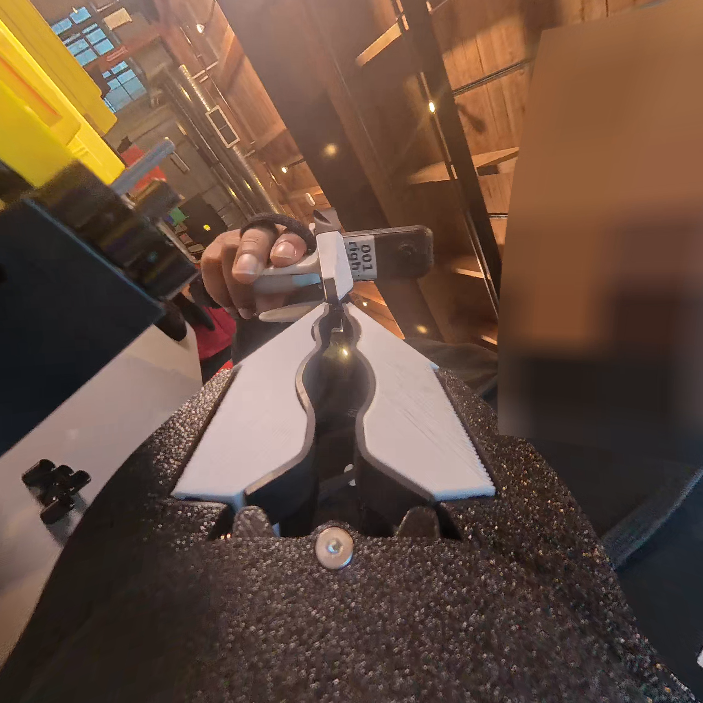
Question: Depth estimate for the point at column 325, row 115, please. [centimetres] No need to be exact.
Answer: ~358 cm

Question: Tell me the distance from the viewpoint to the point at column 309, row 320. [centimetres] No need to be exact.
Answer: ~12 cm

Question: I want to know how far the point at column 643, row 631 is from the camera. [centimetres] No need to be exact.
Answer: ~16 cm

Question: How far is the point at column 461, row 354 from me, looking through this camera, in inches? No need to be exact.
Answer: ~16 in

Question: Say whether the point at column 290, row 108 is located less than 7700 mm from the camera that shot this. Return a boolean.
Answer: true

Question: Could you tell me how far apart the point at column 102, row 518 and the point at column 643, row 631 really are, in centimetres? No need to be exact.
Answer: ~23 cm

